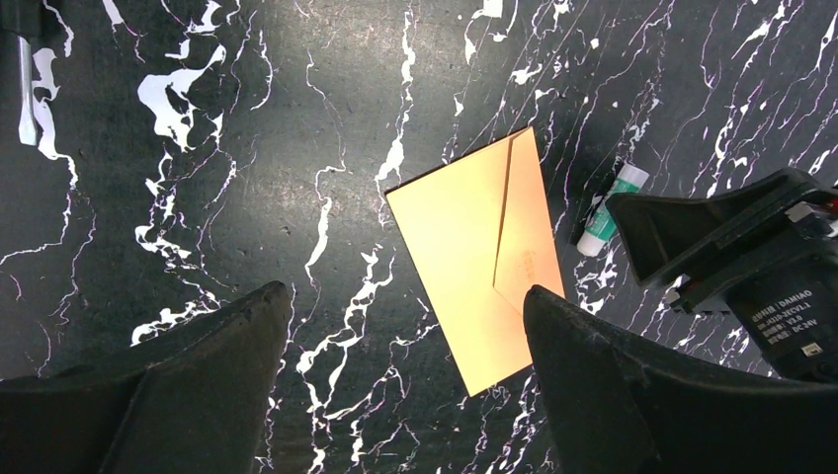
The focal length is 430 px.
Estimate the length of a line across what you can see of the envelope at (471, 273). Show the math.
Real span: about 10.9 cm
Endpoints: (427, 292), (552, 239)
Apparent span = sqrt((552 - 427)^2 + (292 - 239)^2) = 136 px
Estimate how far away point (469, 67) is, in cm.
26.0
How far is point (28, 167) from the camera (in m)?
0.210
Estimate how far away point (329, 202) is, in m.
0.269
